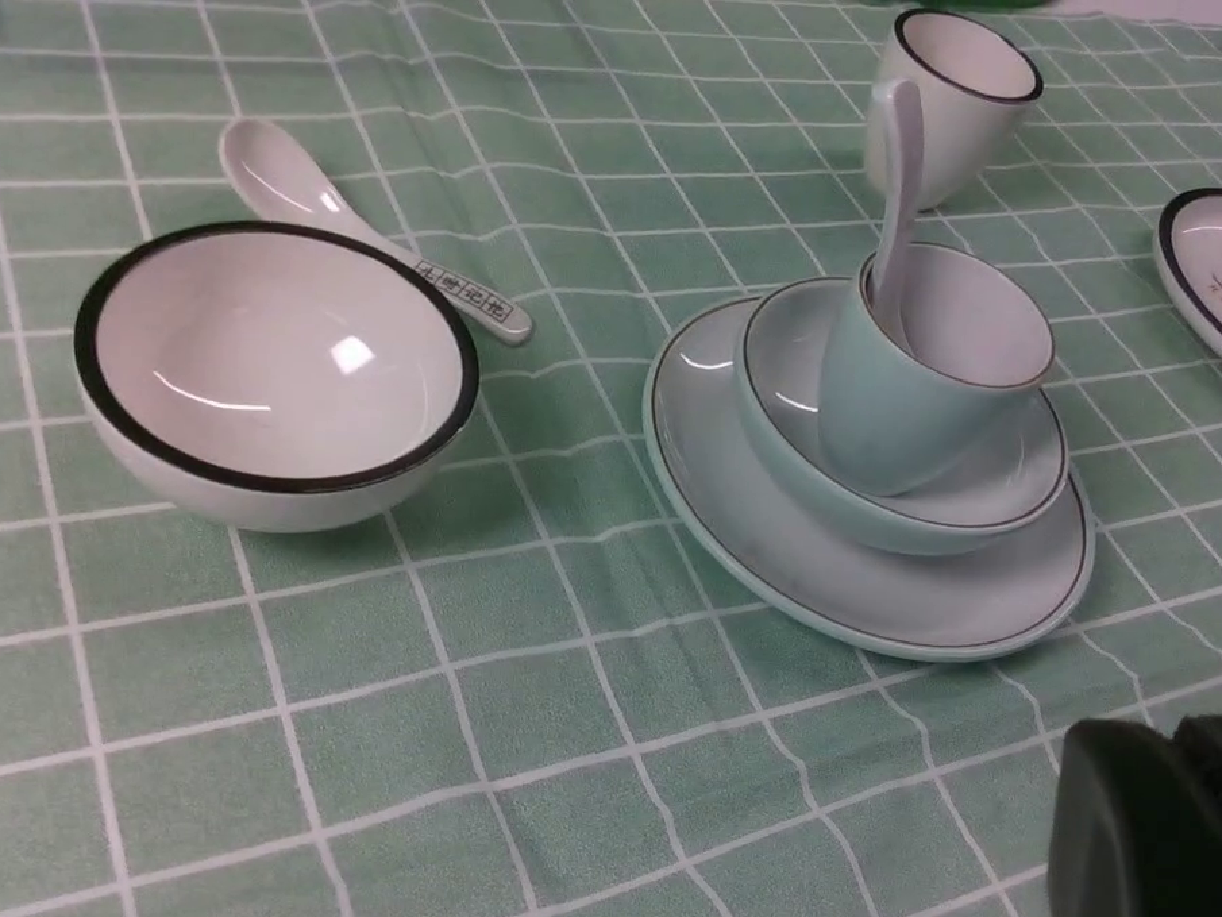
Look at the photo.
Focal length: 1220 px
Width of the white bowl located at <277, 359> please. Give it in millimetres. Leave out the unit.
109
